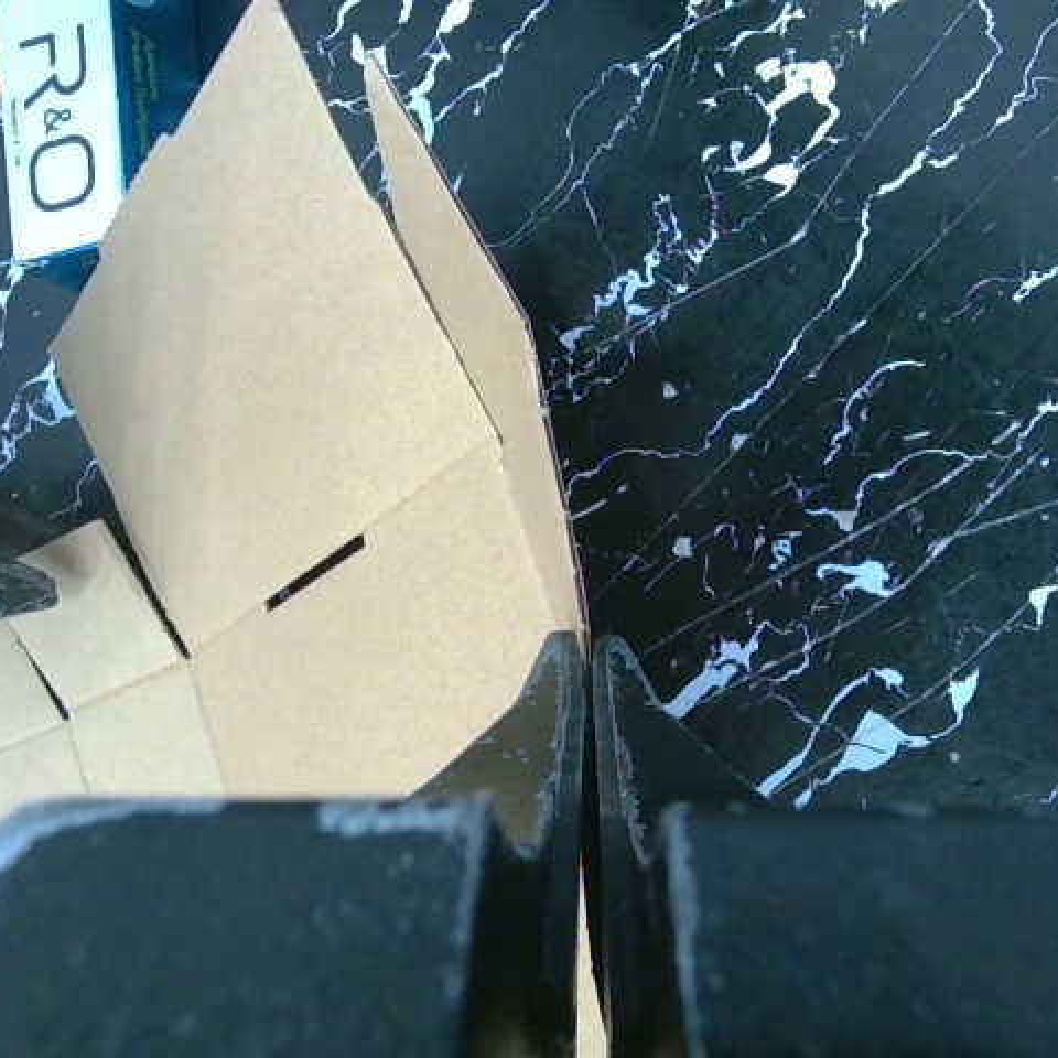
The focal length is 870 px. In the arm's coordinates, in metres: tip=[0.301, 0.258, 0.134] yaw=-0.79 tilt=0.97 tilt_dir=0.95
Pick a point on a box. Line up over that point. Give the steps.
Box: at (98, 78)
Spot straight below the gripper: (691, 630)
Offset right in the picture ~ -0.183 m
Offset up in the picture ~ 0.181 m
Picture right, in the arm's axes = (cos(yaw), sin(yaw)) = (cos(-0.79), sin(-0.79)) = (0.704, -0.710)
Picture up, in the arm's axes = (-sin(yaw), cos(yaw)) = (0.710, 0.704)
Move = offset right * picture right + offset up * picture up = -0.183 * (0.704, -0.710) + 0.181 * (0.710, 0.704) = (0.000, 0.257) m
Target = tip + move = (0.301, 0.258) + (0.000, 0.257) = (0.301, 0.515) m
Length of the move = sqrt(0.000**2 + 0.257**2) = 0.257 m
Lined up already (within 0.02 m)? 0.257 >= 0.02, so no
